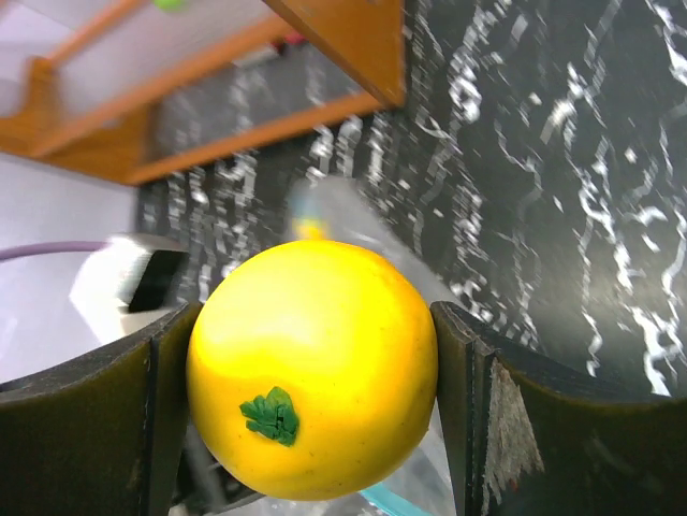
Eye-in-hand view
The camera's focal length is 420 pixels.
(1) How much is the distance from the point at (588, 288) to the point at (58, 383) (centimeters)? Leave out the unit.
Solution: 34.1
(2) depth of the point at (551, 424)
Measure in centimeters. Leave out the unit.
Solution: 6.8
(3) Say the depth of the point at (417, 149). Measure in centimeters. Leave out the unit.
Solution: 41.7
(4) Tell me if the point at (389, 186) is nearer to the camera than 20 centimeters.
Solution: Nope.
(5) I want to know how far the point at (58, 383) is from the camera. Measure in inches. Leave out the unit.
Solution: 3.0
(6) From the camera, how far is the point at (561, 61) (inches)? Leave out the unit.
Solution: 13.8
